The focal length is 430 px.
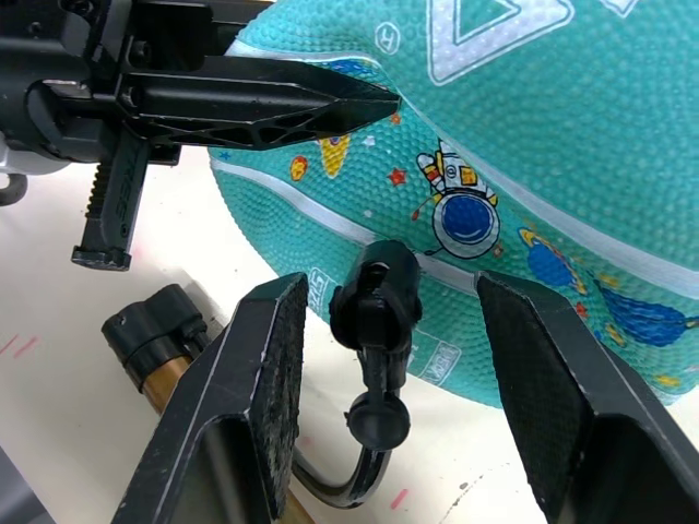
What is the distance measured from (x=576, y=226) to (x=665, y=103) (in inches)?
1.05

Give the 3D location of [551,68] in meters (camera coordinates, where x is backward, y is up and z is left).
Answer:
(-0.082, 0.037, -0.039)

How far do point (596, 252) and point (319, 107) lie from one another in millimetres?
75

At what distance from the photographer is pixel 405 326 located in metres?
0.090

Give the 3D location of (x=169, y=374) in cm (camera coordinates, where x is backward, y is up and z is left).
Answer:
(-21.9, -6.1, 9.3)

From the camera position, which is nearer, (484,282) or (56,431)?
(484,282)

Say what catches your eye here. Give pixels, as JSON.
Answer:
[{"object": "needle", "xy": [376, 310]}]

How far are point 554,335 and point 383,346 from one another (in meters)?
0.037

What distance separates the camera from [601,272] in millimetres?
90

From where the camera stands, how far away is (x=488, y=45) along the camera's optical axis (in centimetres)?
8.6

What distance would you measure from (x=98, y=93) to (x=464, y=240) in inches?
4.05

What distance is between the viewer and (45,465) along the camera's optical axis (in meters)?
0.248

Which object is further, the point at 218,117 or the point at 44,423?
the point at 44,423

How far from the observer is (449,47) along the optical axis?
0.293 feet

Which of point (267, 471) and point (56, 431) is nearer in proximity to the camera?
point (267, 471)

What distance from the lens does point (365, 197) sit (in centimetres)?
13.1

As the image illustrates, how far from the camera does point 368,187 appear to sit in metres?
0.130

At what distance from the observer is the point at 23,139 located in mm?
112
